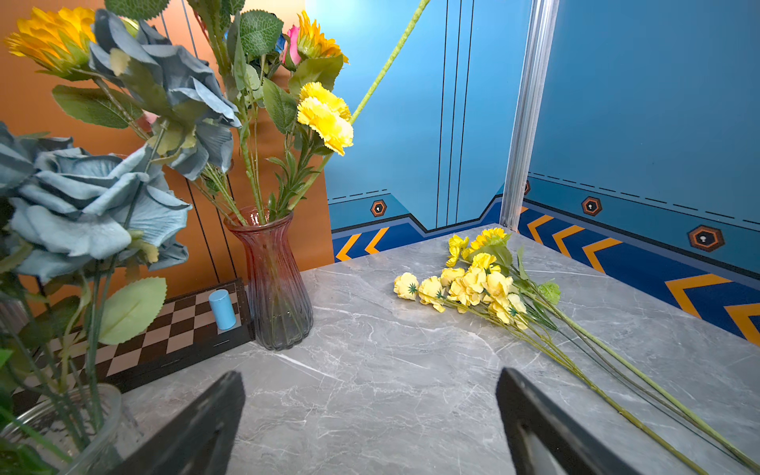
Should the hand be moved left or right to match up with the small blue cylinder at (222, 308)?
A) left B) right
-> A)
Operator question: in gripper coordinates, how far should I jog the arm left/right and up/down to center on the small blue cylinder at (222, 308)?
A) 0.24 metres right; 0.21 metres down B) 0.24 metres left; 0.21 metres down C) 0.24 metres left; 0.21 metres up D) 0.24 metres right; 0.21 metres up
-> B)
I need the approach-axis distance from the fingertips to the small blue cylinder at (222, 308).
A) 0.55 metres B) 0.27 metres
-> B)
